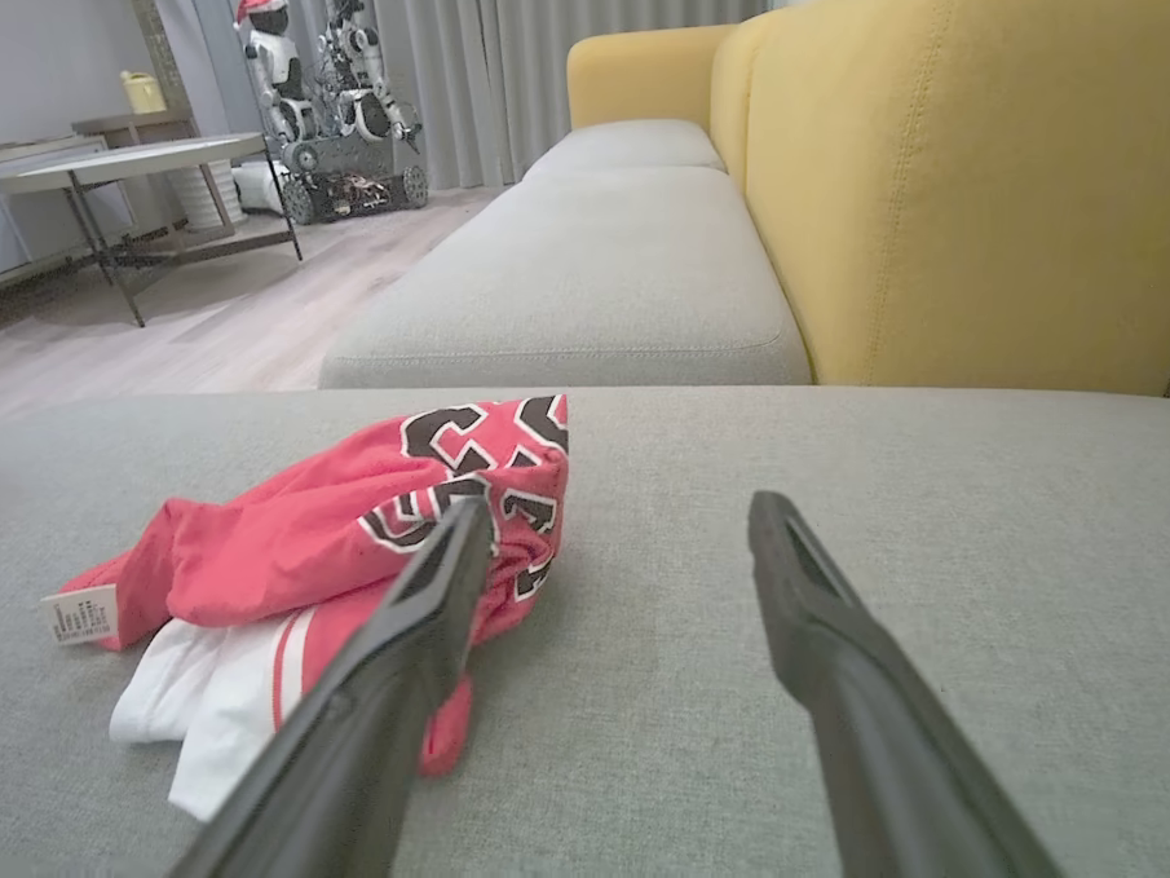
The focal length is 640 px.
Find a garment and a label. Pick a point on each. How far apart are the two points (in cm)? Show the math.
Garment: pixel (268, 569), depth ≈ 24.4 cm
Label: pixel (78, 610), depth ≈ 28.0 cm
Difference in the image plane ≈ 11.1 cm
Depth difference = 28.0 − 24.4 = 3.6 cm
Total distance = √(difference in the image plane² + depth difference²) = √(11.1² + 3.6²) = 11.7 cm
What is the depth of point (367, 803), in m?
0.066
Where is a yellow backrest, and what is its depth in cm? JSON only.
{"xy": [1009, 110], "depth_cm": 47.4}
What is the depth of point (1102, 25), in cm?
44.2
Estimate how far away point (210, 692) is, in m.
0.238
